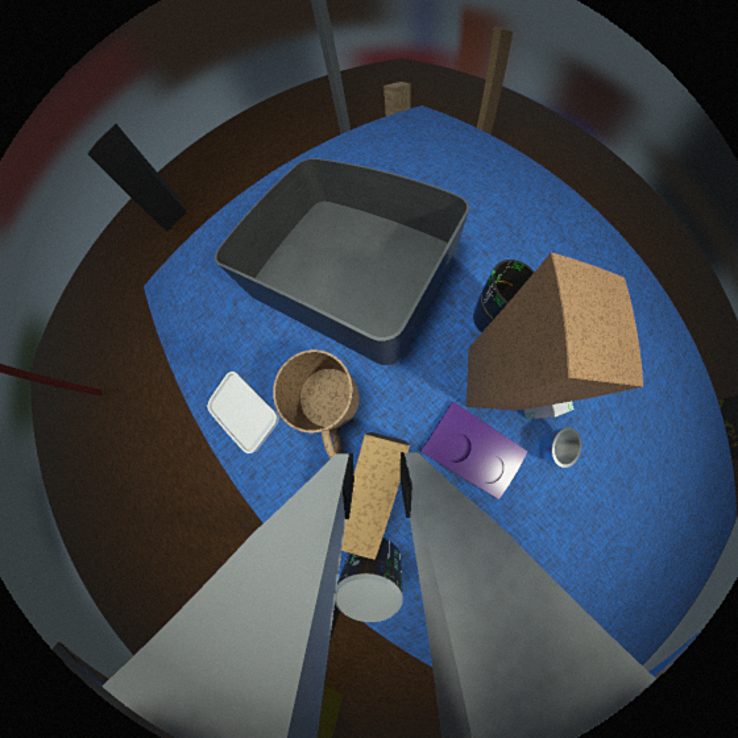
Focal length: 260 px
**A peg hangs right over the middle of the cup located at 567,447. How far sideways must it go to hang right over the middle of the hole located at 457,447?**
15 centimetres.

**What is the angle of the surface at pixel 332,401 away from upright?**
90 deg.

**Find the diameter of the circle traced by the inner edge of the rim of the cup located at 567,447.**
5 centimetres.

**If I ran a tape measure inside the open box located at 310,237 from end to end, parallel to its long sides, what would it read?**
28 centimetres.

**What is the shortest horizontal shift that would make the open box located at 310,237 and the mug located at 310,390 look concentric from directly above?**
21 centimetres.

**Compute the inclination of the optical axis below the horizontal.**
77 deg.

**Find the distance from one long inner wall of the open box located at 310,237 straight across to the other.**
23 centimetres.

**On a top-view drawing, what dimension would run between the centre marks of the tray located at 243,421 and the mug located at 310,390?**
14 centimetres.

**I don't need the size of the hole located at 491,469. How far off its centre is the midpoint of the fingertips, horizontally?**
15 centimetres.

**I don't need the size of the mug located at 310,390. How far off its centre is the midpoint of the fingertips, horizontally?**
10 centimetres.

